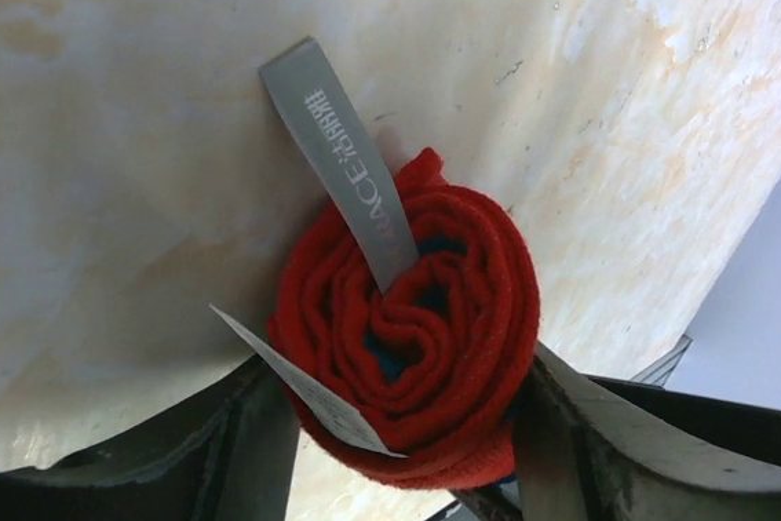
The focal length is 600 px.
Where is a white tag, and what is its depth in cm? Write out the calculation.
Location: (335, 412)
Opposite edges: (221, 310), (380, 453)
Apparent size = sqrt((380 - 221)**2 + (453 - 310)**2) = 214 px
True size ~ 4.4 cm
Depth = focal length * true size / apparent size = 600 * 4.4 / 214 = 12.3 cm
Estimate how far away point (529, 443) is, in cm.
11.7
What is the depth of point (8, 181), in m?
0.083
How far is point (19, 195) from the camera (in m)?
0.085
